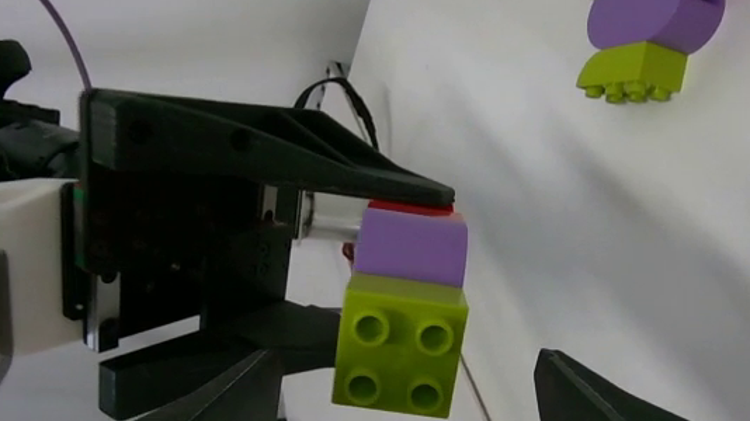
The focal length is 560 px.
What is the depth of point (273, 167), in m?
0.192
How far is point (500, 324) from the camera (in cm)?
42.1
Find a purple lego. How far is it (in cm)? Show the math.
Position in the image: (652, 3)
Edges: (594, 1), (723, 9)
Apparent size = √((723 - 594)² + (9 - 1)²) = 129 px
True size ≈ 6.7 cm
Distance = focal length · true size / apparent size = 560 · 6.7 / 129 = 29.1 cm
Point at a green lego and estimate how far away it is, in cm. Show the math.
Position in the image: (402, 326)
Edges: (390, 410), (409, 281)
Apparent size = √((409 - 390)² + (410 - 281)²) = 130 px
True size ≈ 3.5 cm
Distance = focal length · true size / apparent size = 560 · 3.5 / 130 = 15.1 cm
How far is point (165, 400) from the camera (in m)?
0.203
